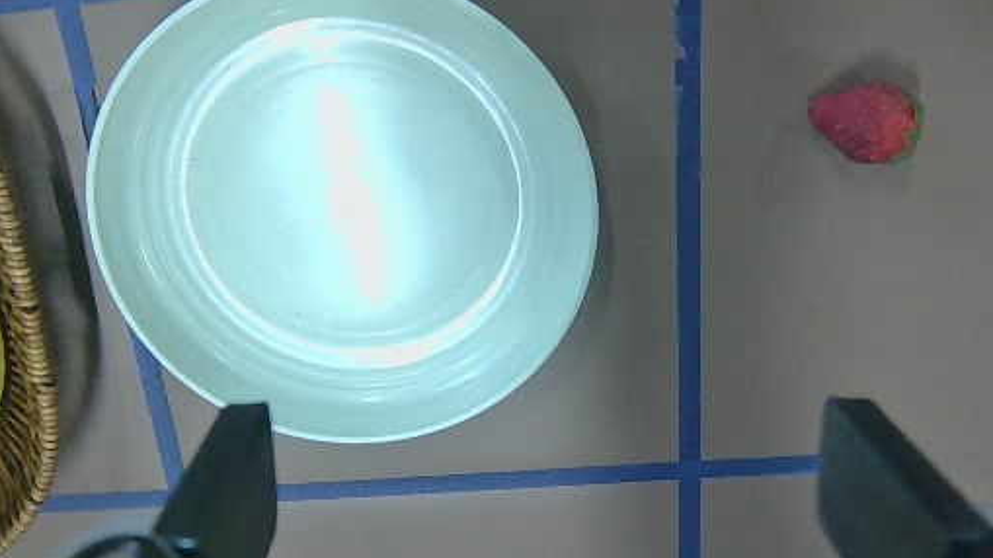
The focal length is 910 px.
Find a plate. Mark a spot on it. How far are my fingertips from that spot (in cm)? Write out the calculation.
Where the fingertips would meet: pixel (544, 421), depth ≈ 15.9 cm
Plate: pixel (344, 201), depth ≈ 36.7 cm
Forward = object depth - fingertip depth = 36.7 - 15.9 = 20.8 cm
Right of the fingertips ≈ -6.6 cm
Down from the fingertips ≈ -3.8 cm
Distance = sqrt(forward^2 + right^2 + down^2) = sqrt(20.8^2 + (-6.6)^2 + (-3.8)^2) = 22.2 cm
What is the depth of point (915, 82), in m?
0.351
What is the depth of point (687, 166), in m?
0.366
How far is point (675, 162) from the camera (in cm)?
36.5
